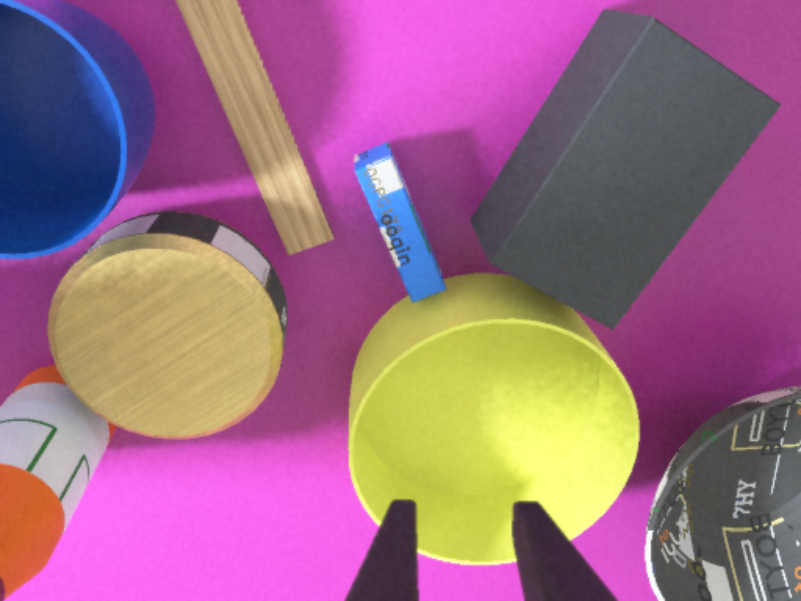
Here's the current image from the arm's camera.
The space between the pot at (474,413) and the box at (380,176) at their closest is 0.004 m.
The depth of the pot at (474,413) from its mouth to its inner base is 0.043 m.
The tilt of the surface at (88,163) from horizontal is 0 degrees.
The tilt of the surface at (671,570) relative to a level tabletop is 57 degrees.
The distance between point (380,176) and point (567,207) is 0.066 m.
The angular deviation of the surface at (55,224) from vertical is 3 degrees.
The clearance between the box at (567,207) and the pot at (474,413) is 0.008 m.
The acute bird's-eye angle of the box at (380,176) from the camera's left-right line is 68 degrees.
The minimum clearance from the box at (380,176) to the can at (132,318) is 0.046 m.
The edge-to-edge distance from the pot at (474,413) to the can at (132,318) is 0.031 m.
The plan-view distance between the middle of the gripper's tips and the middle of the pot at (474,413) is 0.093 m.
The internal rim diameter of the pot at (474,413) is 0.109 m.
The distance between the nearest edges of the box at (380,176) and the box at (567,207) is 0.018 m.
